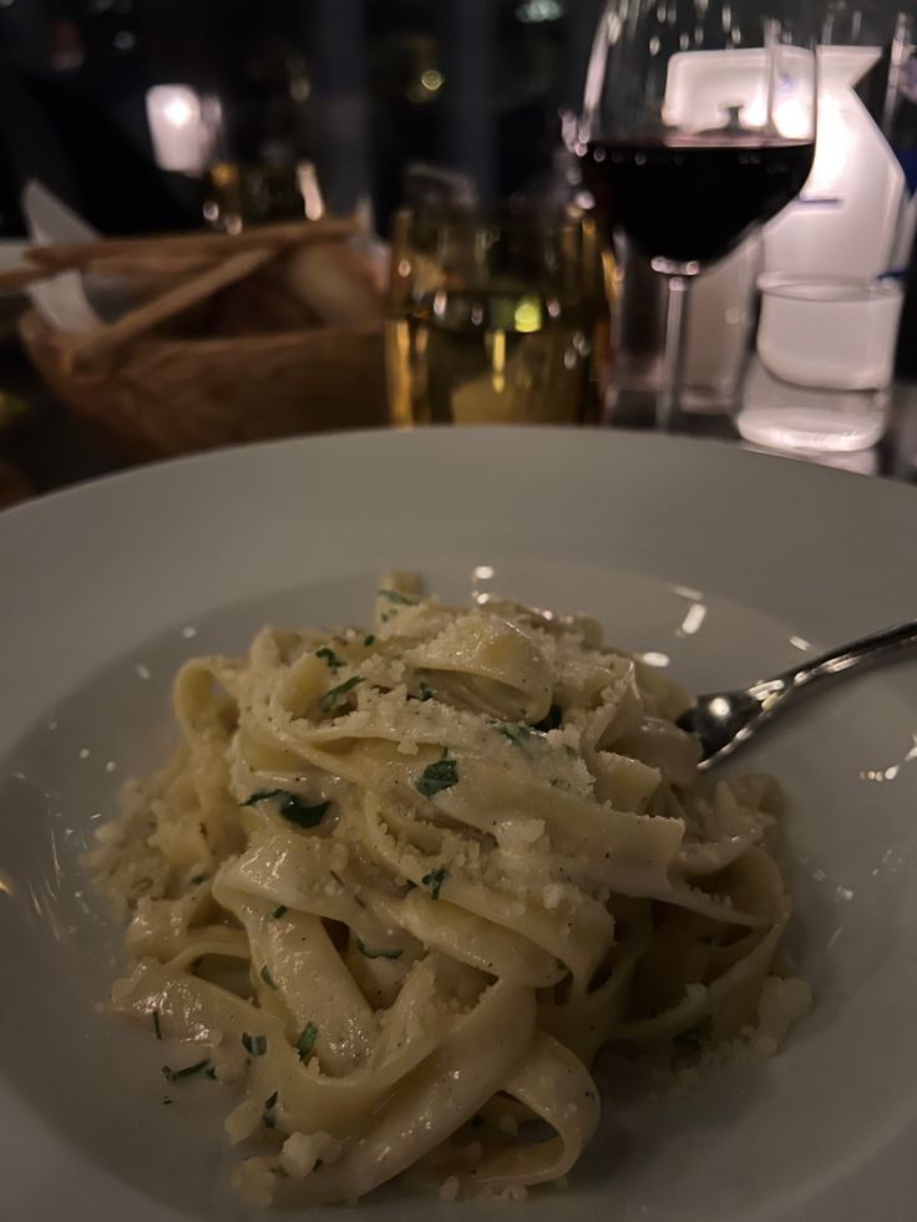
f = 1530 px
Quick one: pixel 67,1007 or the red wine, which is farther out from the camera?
The red wine.

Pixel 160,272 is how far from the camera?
Approximately 61.6 cm.

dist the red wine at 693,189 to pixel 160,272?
Approximately 21.3 cm.

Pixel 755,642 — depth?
Approximately 50.3 cm.

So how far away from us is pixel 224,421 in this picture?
Approximately 61.1 cm.

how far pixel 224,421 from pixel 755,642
Approximately 23.5 cm.

